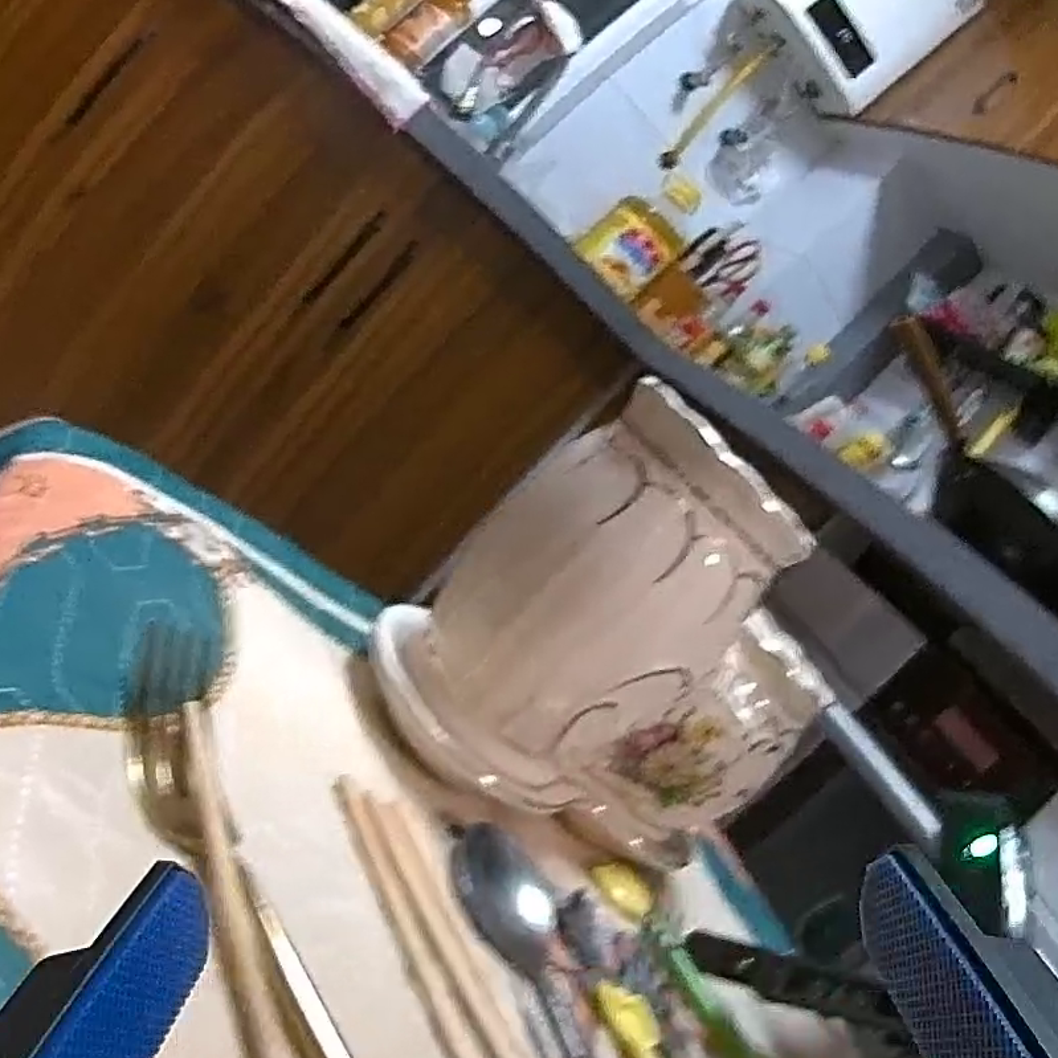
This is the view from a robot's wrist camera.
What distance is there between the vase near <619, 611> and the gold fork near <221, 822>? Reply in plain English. Close to 13.3 cm.
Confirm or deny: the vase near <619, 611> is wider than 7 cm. Yes
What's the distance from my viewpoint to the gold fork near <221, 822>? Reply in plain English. The camera is 18.0 cm from the gold fork near <221, 822>.
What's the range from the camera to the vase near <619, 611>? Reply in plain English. About 25.1 cm.
